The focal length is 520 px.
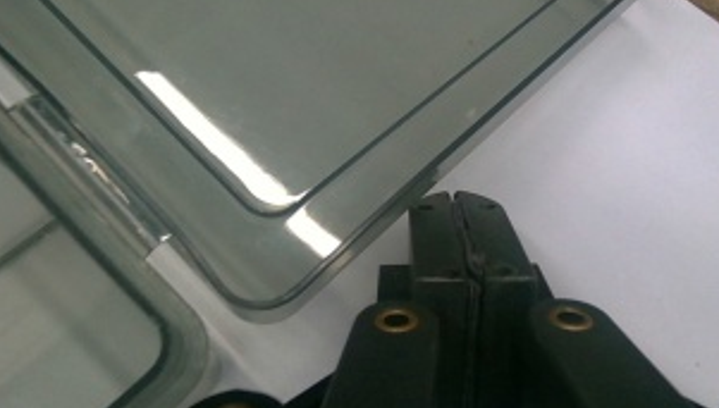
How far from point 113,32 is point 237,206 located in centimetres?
5.8

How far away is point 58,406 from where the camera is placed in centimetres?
9.8

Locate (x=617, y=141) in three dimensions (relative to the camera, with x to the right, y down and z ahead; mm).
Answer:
(65, -16, 126)

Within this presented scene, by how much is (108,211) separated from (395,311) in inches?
2.21

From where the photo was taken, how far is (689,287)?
113mm

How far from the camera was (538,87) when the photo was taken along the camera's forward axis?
0.131 m

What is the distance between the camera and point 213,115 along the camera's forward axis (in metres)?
0.116

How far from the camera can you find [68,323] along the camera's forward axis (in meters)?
0.102

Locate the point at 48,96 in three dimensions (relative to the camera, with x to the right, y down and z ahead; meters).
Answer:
(-0.055, -0.019, 0.098)

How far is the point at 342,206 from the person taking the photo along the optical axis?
0.325 feet

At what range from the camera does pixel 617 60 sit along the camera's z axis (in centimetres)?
13.5

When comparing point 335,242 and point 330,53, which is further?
point 330,53

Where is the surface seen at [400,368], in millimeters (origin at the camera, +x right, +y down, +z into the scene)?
(5, 20, 62)

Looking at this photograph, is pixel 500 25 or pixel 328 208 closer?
pixel 328 208

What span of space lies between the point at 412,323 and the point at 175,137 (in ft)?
0.231

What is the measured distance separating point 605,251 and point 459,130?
44mm

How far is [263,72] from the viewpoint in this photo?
0.121 m

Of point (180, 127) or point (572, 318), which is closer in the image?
point (572, 318)

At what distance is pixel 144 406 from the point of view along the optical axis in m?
0.090

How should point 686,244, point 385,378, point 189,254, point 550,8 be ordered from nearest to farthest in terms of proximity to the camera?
1. point 385,378
2. point 189,254
3. point 686,244
4. point 550,8

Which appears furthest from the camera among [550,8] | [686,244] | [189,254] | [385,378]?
[550,8]

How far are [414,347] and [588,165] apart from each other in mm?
81

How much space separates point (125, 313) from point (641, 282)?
10.9 centimetres
